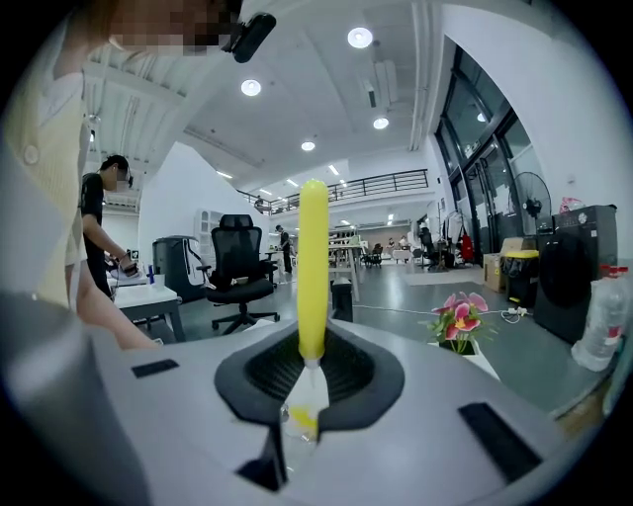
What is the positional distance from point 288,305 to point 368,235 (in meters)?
4.66

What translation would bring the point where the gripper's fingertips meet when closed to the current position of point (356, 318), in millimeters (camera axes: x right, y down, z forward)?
(441, 704, 1355)

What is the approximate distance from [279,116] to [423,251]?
5.87m

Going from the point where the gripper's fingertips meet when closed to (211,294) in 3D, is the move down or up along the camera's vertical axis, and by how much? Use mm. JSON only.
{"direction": "down", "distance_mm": 283}

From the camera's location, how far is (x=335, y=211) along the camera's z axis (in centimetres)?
608.0

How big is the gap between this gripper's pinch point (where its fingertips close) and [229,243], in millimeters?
1550

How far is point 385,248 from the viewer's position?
5.25 meters

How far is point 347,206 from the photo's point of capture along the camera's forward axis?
588.4 cm

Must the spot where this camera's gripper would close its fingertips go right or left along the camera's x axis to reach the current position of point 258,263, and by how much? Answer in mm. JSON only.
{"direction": "left", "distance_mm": 582}

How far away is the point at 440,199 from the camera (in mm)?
3947

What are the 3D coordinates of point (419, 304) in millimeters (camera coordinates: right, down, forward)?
(1292, 714, 1561)

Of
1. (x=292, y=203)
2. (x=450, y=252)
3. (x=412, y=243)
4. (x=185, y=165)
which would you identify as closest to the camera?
(x=185, y=165)

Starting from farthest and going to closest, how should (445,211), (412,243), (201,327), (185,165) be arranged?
1. (412,243)
2. (445,211)
3. (185,165)
4. (201,327)

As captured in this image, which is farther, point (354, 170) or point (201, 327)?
point (354, 170)

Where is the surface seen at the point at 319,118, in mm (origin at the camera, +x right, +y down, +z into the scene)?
(139, -4032, 3785)

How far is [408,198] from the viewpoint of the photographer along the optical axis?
4.89 metres

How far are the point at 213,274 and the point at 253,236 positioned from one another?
1.942ft

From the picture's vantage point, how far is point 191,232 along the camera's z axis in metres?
2.72

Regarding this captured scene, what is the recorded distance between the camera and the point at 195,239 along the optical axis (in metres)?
2.13

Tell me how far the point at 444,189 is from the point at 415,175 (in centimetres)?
141.1

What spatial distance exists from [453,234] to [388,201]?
274.3cm

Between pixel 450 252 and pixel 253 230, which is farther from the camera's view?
pixel 450 252

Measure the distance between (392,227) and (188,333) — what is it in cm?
622.1

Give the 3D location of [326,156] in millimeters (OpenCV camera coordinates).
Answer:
(447, -3576, 5334)

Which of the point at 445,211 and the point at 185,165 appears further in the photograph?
the point at 445,211

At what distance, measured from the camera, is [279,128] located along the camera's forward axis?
407.3cm

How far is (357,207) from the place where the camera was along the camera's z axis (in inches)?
225.69
